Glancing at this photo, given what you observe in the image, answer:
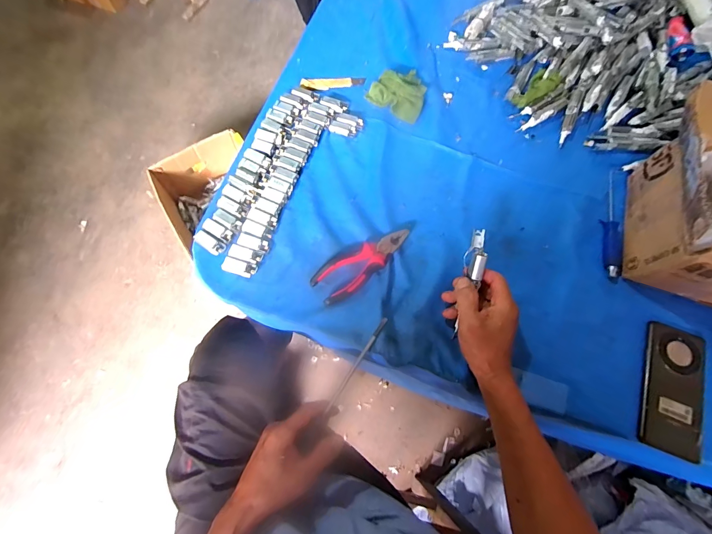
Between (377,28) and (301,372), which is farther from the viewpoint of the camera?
(301,372)

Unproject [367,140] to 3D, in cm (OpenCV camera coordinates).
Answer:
(1.8, -21.1, 57.9)

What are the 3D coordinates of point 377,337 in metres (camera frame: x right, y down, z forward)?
(0.029, 0.094, 0.462)

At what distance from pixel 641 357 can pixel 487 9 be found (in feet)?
2.161

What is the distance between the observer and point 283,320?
1.567 ft

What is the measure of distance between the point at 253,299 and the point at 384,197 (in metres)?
0.250

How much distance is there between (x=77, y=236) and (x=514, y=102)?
1.362 meters

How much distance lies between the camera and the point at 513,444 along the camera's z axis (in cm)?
37.5

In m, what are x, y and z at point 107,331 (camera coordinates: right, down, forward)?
(-0.767, 0.201, 1.074)

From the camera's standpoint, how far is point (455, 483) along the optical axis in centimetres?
94.0

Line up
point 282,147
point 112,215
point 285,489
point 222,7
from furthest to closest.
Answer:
1. point 222,7
2. point 112,215
3. point 282,147
4. point 285,489

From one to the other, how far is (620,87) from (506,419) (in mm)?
624

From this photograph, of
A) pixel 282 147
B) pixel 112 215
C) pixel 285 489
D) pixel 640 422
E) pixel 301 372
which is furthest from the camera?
pixel 112 215

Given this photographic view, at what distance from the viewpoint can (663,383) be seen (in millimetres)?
450

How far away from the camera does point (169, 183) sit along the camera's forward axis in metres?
1.117

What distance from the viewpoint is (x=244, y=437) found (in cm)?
43.0

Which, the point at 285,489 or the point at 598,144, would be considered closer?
the point at 285,489

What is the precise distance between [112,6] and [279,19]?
698 millimetres

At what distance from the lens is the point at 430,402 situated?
3.355 feet

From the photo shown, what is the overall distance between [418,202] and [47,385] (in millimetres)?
1200

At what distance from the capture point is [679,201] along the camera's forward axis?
0.441m

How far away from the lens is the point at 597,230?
52.8 cm

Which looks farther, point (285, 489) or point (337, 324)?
point (337, 324)
